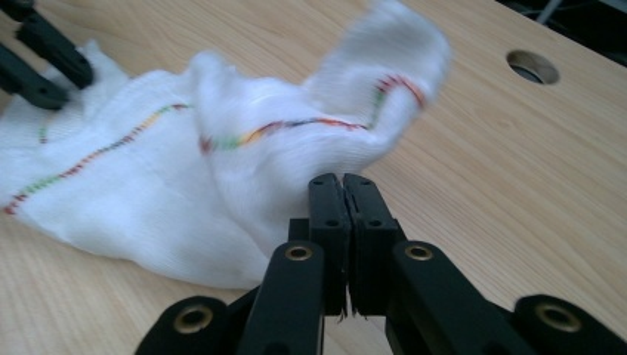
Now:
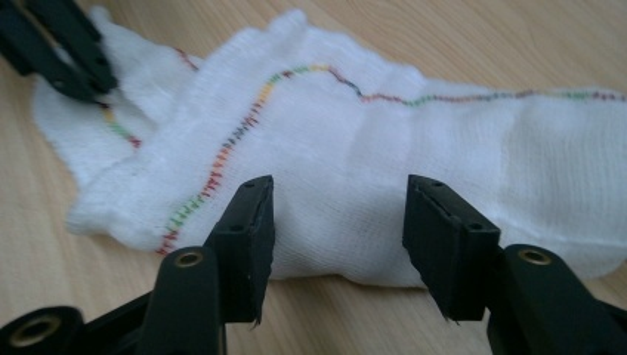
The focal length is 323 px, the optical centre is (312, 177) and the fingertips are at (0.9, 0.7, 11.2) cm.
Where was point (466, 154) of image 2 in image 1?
[216, 173]
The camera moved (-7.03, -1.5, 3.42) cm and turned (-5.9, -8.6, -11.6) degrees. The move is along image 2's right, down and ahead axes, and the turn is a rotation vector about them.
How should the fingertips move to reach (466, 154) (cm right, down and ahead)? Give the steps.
Match in image 1: (216, 173)
Lens distortion: small
With the camera's turn undone = (216, 173) rotated by (5.9, 8.6, 11.6) degrees = (272, 126)
Disparity in x = 272 - 466 = -194 px
Pixels from centre = 272 - 312 = -40 px
Depth = (focal length * move right - pixels from centre * move ahead) / disparity = (323 * (-7.03) - (-40) * 3.42) / (-194) = (-2270.69 - (-136.8)) / (-194) = -2133.89 / (-194) = 11.0 cm
Right of the camera = (x - centre x) * depth / focal length = (466 - 312) * 11.0 / 323 = 5.2 cm
Down from the camera = (y - centre y) * depth / focal length = (154 - 177) * 11.0 / 323 = -0.8 cm
Offset = (right, down, depth) - fingertips = (5.2, -0.8, 11.0) - (0.9, 0.7, 11.2) = (4.3, -1.5, -0.2) cm
Would the fingertips close on that exact spot? maybe
